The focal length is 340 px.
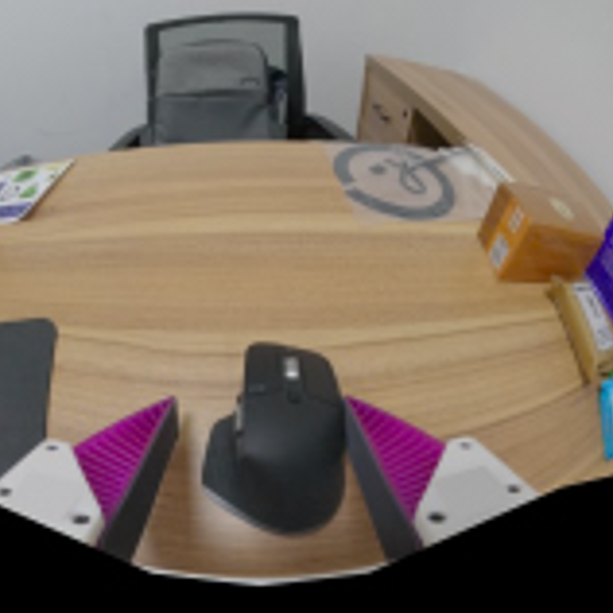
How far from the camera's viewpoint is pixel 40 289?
240mm

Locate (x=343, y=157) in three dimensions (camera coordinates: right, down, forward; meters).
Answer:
(0.052, -0.192, 0.411)

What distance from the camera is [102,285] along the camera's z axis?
0.253m

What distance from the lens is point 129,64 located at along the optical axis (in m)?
1.057

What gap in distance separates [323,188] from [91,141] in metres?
1.597

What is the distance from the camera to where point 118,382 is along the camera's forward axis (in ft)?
0.676

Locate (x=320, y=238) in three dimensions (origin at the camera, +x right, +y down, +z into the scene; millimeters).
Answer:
(13, -63, 312)

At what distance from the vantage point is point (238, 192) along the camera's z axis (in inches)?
13.59

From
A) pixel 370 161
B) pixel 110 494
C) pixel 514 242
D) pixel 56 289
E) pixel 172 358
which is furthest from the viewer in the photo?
pixel 370 161

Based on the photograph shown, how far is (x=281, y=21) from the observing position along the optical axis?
2.214 feet

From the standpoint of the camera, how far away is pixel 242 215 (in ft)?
1.056

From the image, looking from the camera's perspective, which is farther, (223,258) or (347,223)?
(347,223)

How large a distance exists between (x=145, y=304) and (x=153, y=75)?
0.745 metres

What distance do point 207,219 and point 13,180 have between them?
0.361 metres

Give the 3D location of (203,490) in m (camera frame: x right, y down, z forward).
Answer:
(-0.057, 0.111, 0.174)

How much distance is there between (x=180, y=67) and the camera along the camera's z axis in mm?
600

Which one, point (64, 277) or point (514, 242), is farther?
point (514, 242)

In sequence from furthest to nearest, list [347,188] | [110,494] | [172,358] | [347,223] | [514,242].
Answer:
1. [347,188]
2. [347,223]
3. [514,242]
4. [172,358]
5. [110,494]

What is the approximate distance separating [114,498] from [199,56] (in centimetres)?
83.8

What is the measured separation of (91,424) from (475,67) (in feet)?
5.071

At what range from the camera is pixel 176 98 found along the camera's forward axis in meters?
0.628

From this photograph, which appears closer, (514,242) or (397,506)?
(397,506)

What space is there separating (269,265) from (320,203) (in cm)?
10.5
